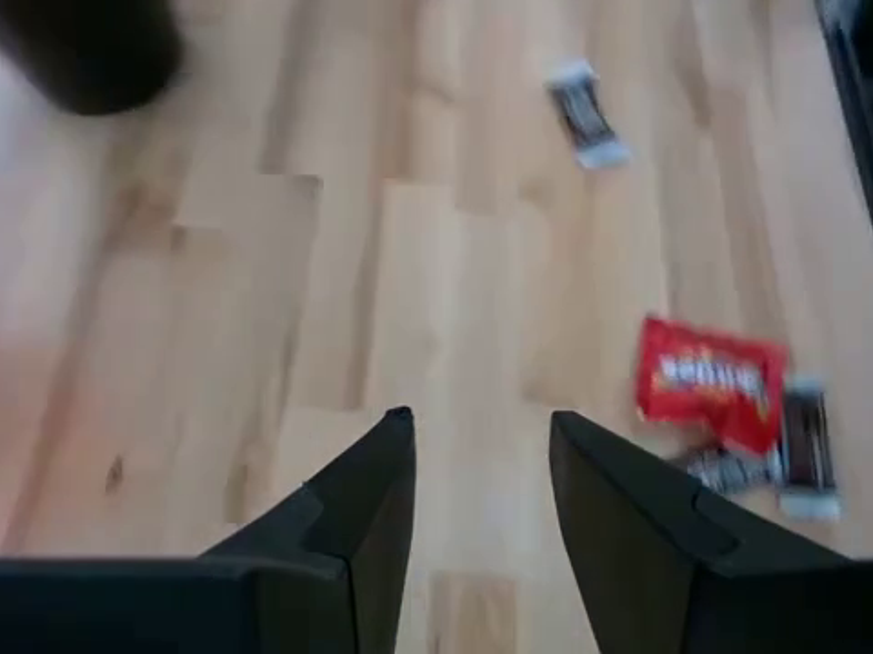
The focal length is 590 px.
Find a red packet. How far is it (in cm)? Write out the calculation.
Location: (710, 375)
Opposite edges: (637, 371), (781, 403)
Span in pixels = √((781 - 637)² + (403 - 371)²) = 148 px
Actual span ≈ 8.0 cm
Depth = focal length × actual span / span in pixels = 590 × 8.0 / 148 = 31.9 cm
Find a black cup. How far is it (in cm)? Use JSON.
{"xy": [95, 48], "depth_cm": 35.0}
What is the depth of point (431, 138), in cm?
40.0
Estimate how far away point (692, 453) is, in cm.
32.0
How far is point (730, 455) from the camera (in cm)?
31.4
